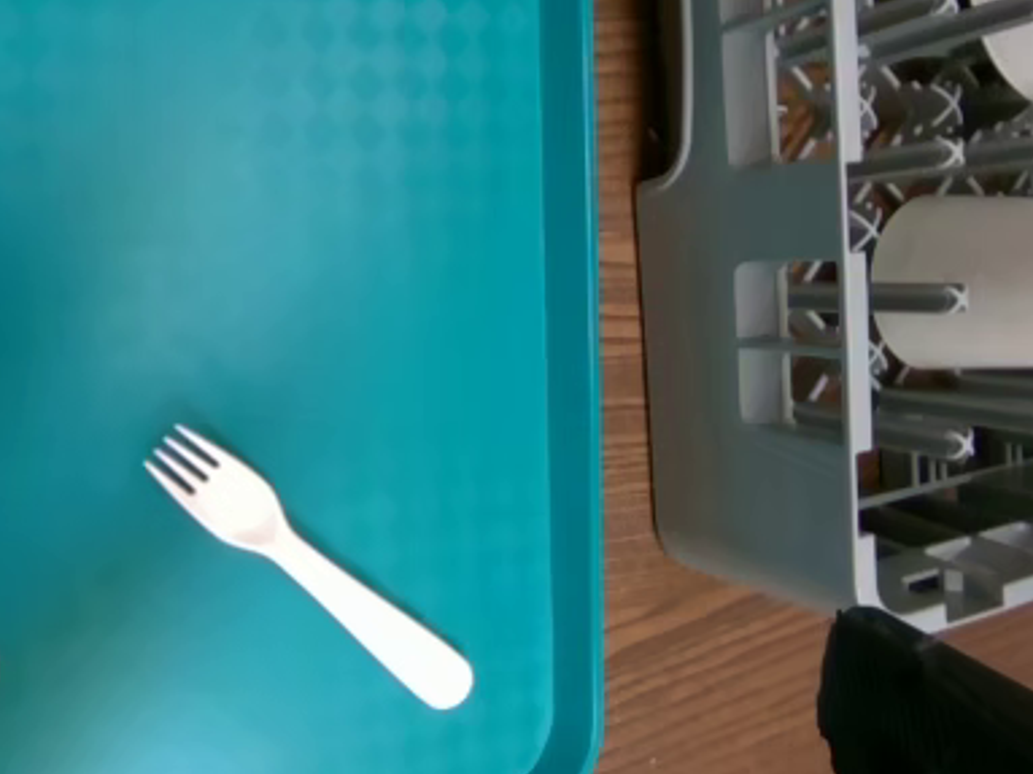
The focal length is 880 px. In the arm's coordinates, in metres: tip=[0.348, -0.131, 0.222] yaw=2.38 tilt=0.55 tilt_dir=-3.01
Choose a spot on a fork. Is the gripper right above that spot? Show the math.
Fork: pixel (203, 475)
Spot straight below the gripper: (171, 402)
Gap right in the picture: about 0.011 m
Gap up in the picture: about -0.026 m
Picture right, in the arm's axes = (cos(yaw), sin(yaw)) = (cos(2.38), sin(2.38)) = (-0.724, 0.690)
Picture up, in the arm's axes = (-sin(yaw), cos(yaw)) = (-0.690, -0.724)
Move = gap right * picture right + gap up * picture up = 0.011 * (-0.724, 0.690) + (-0.026) * (-0.690, -0.724) = (0.010, 0.026) m
Target = tip + move = (0.348, -0.131) + (0.010, 0.026) = (0.358, -0.105) m
Distance to move = sqrt(0.010^2 + 0.026^2) = 0.028 m
Lined up (within 0.02 m)? 0.028 >= 0.02, so no
